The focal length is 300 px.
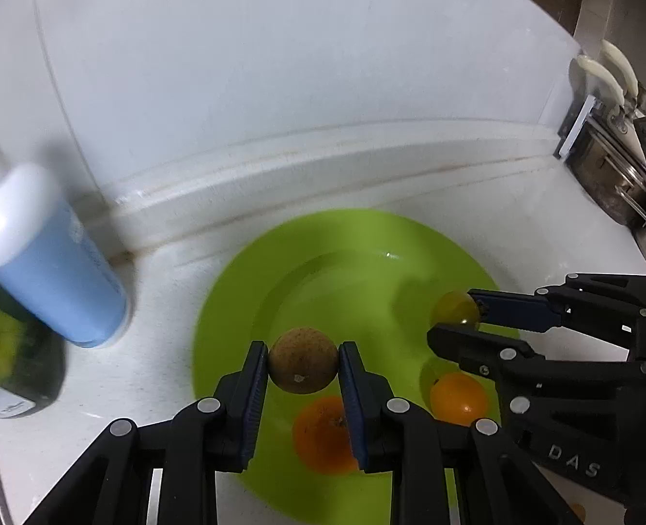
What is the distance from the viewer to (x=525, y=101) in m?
0.309

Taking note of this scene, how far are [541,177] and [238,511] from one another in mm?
554

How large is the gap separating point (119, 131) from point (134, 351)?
150 millimetres

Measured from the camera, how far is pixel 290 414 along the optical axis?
0.152 m

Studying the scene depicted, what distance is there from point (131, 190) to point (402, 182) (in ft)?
0.838

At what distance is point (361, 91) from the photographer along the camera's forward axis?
0.705ft

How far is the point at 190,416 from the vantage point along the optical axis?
6.6cm

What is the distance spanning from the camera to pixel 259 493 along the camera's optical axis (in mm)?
113

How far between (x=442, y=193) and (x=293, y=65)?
8.01 inches

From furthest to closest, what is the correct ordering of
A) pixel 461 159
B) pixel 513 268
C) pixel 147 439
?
pixel 461 159, pixel 513 268, pixel 147 439

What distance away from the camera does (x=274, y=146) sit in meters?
0.221

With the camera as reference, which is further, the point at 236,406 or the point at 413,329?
the point at 413,329

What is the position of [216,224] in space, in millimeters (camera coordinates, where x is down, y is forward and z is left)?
(-32, 236, 89)

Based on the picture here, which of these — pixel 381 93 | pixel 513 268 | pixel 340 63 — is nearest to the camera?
pixel 340 63

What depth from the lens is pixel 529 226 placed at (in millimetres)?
291

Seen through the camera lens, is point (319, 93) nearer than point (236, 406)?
No

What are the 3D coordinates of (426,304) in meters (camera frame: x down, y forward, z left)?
(0.030, 0.207, -0.076)

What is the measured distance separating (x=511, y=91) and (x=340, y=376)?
15.70 inches

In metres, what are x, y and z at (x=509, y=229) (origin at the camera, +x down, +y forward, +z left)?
(-0.038, 0.281, -0.206)

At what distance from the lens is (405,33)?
18.1 centimetres

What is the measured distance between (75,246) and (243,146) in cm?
14.2

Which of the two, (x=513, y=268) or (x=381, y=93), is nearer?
(x=381, y=93)

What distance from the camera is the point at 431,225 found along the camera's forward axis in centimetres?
26.5
